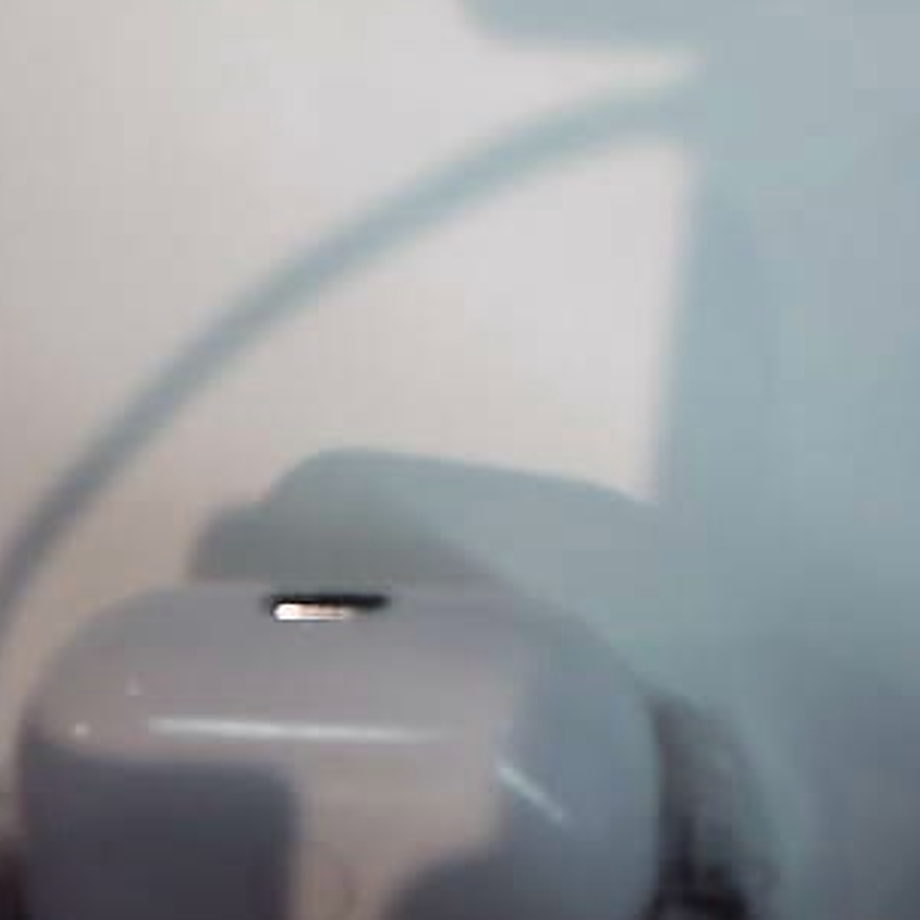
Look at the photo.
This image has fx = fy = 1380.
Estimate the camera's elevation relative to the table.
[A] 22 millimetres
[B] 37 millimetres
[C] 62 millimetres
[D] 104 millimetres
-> [D]
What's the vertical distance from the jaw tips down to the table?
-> 19 millimetres
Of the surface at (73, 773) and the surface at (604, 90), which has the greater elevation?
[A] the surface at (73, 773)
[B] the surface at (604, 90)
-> [A]
